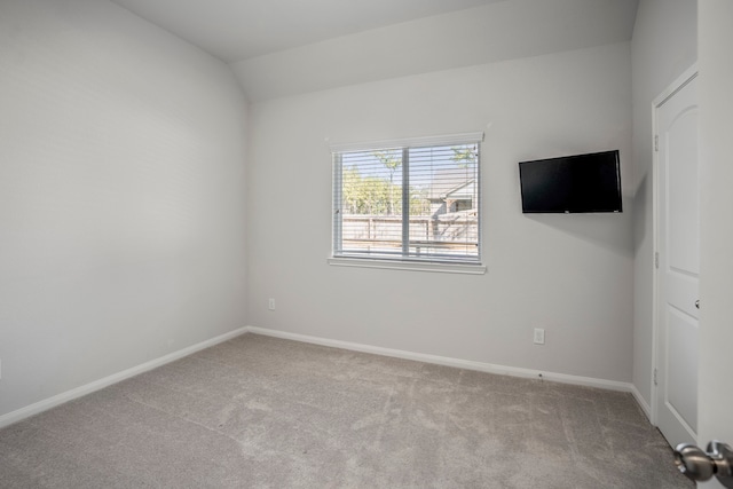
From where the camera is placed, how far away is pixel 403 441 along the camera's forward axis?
2.08m

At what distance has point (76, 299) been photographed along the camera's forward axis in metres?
2.55

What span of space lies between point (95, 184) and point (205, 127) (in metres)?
1.23

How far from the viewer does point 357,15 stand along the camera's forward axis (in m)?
2.84

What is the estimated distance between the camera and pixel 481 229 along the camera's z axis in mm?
3086

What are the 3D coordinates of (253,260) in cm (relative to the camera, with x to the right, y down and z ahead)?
(-132, 19, 410)

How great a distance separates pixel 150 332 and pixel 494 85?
3669mm

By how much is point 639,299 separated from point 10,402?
429 centimetres

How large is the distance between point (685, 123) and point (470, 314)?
6.39 feet

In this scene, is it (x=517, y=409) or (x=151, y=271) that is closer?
(x=517, y=409)

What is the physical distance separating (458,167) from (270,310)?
2.56 metres

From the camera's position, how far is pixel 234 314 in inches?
156

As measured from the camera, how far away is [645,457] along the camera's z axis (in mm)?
1931

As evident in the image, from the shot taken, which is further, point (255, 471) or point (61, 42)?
point (61, 42)

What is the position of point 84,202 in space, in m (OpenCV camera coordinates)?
(-2.08, -0.31, 2.58)

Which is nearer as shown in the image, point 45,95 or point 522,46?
point 45,95

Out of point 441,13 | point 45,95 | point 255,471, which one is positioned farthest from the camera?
point 441,13

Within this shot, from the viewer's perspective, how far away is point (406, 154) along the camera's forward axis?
3.39 m

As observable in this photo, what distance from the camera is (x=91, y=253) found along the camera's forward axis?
2.62 metres

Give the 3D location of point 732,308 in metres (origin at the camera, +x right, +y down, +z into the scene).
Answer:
(0.58, 0.10, 0.56)

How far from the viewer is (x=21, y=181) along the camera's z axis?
226cm

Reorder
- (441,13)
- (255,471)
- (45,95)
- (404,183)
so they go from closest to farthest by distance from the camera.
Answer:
1. (255,471)
2. (45,95)
3. (441,13)
4. (404,183)

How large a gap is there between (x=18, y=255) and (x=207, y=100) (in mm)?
2108
